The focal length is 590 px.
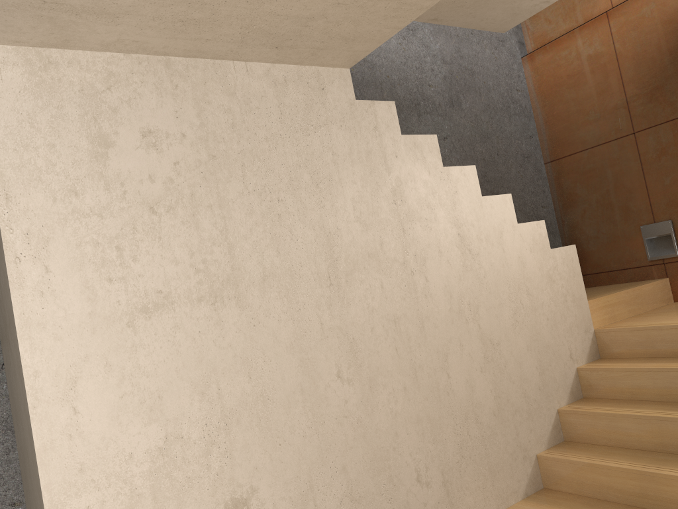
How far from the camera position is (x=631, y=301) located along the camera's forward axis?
3913mm

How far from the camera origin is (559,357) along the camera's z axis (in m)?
3.43

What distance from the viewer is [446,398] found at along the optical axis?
2.91m

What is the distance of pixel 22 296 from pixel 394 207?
169 cm

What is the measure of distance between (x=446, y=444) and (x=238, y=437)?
1099mm

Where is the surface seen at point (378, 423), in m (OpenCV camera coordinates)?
(0.18, 0.77, 2.66)

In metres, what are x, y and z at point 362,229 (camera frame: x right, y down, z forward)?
(0.11, -0.12, 2.79)

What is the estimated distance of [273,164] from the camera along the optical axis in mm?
2581

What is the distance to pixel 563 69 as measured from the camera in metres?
4.70

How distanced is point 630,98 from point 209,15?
3.38 m

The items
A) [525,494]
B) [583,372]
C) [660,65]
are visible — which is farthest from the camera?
[660,65]

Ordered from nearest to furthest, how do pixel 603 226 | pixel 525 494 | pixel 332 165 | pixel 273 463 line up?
pixel 273 463, pixel 332 165, pixel 525 494, pixel 603 226

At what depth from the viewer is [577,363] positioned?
138 inches

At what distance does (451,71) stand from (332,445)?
3.11 m

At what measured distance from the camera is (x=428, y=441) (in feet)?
9.21

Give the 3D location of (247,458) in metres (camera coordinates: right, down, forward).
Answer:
(-0.36, 0.80, 2.31)

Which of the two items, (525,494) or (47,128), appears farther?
(525,494)

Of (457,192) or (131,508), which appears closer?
(131,508)

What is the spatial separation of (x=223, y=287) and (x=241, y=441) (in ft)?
1.99

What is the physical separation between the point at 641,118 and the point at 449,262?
2.24 m

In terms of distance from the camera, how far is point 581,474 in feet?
9.75

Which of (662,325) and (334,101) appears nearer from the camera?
(334,101)

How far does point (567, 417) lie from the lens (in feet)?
10.8
